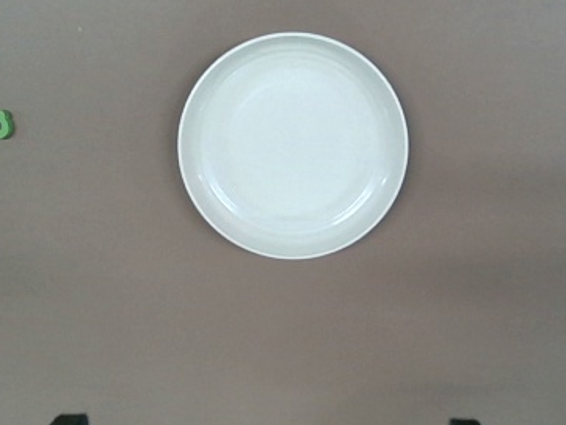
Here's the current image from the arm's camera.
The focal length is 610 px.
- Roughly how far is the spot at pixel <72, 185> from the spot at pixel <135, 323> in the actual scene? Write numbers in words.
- Six inches.
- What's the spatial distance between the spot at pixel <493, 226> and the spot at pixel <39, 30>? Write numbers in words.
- Seventeen inches.
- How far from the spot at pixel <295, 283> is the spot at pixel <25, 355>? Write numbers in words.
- Eleven inches.
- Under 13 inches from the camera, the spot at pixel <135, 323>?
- No.
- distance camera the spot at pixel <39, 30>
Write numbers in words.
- Twenty-one inches.
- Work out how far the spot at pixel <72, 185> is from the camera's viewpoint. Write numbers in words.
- Twenty-two inches.
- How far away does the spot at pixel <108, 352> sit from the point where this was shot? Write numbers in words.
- Twenty-four inches.
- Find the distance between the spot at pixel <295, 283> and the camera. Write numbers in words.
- Twenty-three inches.
